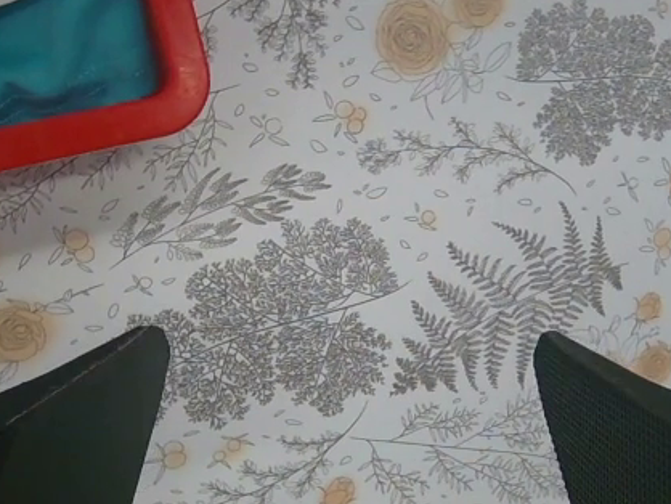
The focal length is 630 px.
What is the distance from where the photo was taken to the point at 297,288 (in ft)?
1.060

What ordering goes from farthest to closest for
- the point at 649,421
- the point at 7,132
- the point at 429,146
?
1. the point at 429,146
2. the point at 7,132
3. the point at 649,421

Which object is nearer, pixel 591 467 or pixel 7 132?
pixel 591 467

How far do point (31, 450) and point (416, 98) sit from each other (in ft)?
0.891

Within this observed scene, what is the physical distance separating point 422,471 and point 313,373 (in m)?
0.092

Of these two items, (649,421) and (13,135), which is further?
(13,135)

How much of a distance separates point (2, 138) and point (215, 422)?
17.5cm

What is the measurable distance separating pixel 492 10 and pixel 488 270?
13.8cm

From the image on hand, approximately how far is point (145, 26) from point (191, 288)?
0.417 ft

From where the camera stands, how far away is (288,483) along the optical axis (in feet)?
1.110

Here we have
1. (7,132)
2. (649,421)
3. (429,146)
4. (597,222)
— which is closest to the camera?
(649,421)

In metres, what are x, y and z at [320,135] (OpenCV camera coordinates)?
(-0.007, -0.058, 0.315)

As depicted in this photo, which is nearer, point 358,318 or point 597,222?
point 358,318

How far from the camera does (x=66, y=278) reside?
0.294m

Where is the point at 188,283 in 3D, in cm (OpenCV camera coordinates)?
(-7.1, 1.5, 30.9)

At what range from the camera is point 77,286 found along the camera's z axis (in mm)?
296

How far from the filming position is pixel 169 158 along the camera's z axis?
0.977ft

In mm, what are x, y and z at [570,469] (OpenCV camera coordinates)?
(47, 43, 122)

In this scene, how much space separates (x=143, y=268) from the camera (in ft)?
0.993

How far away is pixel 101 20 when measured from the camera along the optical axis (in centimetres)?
23.2

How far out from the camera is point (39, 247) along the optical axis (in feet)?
0.949

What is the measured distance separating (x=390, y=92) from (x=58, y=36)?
6.11 inches

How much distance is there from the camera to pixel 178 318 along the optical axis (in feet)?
1.018
